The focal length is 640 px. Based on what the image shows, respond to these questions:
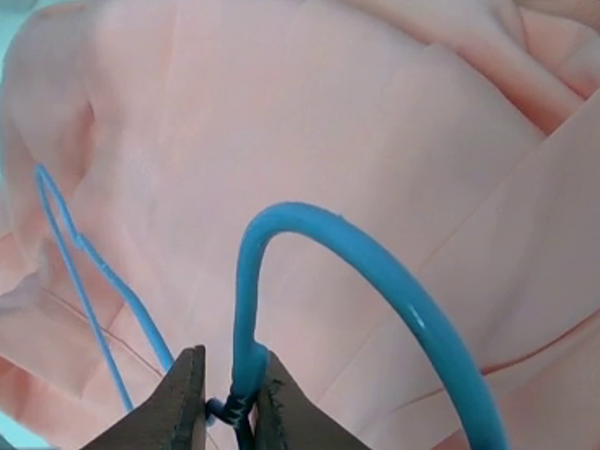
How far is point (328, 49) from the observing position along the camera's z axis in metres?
0.230

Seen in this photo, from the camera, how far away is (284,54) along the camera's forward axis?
0.787 feet

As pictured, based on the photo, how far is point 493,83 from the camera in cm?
21.3

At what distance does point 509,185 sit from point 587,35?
0.183ft

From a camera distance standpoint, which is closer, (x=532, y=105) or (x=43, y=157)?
(x=532, y=105)

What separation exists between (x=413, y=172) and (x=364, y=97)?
0.106ft

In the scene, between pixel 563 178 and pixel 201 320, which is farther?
pixel 201 320

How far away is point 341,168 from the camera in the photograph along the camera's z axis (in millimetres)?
231

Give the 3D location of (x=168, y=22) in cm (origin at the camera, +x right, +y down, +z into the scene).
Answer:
(-5.2, -8.3, 25.4)

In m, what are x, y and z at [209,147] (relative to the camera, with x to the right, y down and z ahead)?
(-0.036, -0.033, 0.259)

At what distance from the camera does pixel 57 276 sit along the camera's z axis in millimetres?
297

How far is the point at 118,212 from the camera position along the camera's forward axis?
0.282m

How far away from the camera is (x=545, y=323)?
0.194 metres

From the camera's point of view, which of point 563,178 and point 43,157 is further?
point 43,157

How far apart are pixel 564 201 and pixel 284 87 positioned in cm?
10.8

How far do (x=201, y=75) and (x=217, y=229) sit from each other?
0.203ft

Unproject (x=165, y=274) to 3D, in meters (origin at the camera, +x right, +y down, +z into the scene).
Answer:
(-0.057, 0.019, 0.269)

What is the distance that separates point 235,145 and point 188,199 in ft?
0.100

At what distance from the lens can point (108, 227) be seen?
11.20 inches

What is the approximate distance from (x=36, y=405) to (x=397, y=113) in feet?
0.720

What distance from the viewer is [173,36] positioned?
0.255 meters
